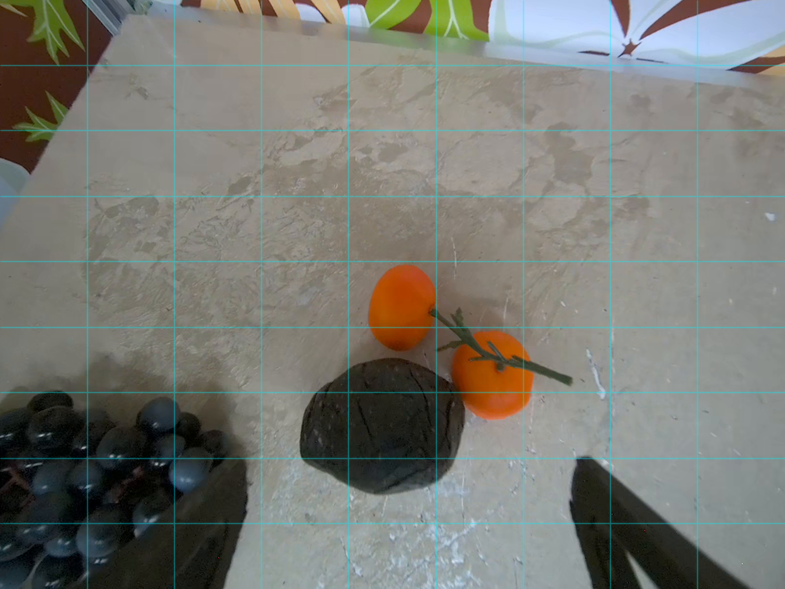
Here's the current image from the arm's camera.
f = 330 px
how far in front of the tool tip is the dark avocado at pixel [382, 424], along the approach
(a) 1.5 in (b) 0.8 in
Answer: (a) 1.5 in
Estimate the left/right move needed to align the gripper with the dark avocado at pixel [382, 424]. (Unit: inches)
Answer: left 0.4 in
